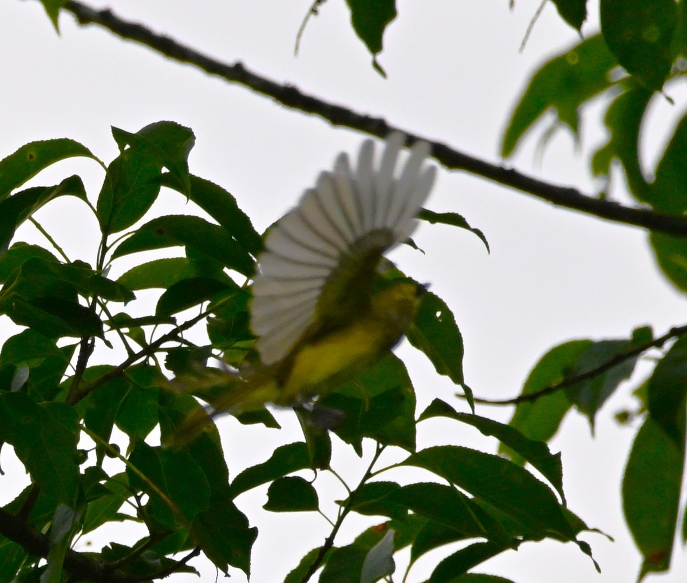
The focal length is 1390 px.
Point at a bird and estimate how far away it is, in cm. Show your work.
Pixel: (332, 281)
Opposite edges: (189, 429), (416, 141)
Span in pixels = √((416 − 189)² + (429 − 141)²) = 367 px
Physical span ≈ 11.5 cm
Distance from the camera = focal length × physical span ÷ span in pixels = 1390 × 11.5 ÷ 367 = 43.6 cm
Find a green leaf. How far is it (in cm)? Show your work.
Pixel: (497, 486)
Opposite edges: (422, 449), (573, 532)
Span in pixels = √((573 − 422)² + (532 − 449)²) = 172 px
Physical span ≈ 5.7 cm
Distance from the camera = focal length × physical span ÷ span in pixels = 1390 × 5.7 ÷ 172 = 46.1 cm
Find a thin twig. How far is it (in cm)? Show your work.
Pixel: (138, 356)
Opposite edges: (67, 402), (226, 299)
Span in pixels = √((226 − 67)² + (402 − 299)²) = 189 px
Physical span ≈ 6.5 cm
Distance from the camera = focal length × physical span ÷ span in pixels = 1390 × 6.5 ÷ 189 = 47.8 cm
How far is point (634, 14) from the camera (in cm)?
43.8
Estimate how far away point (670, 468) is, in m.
0.513
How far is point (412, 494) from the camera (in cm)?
47.1
